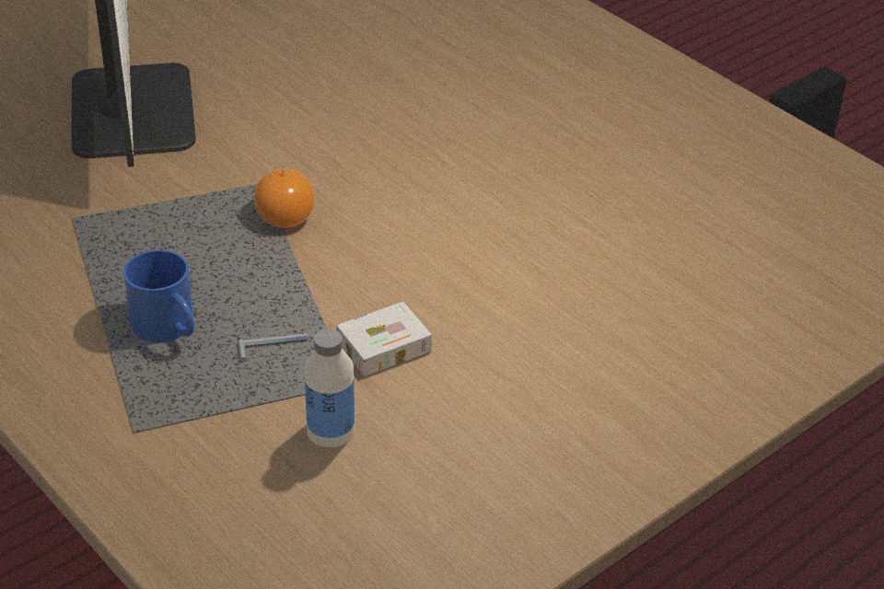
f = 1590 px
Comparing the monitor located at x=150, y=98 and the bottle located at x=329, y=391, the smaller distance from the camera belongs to the bottle.
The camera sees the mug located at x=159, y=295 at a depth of 1.84 meters.
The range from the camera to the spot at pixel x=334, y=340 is 1.69 meters.
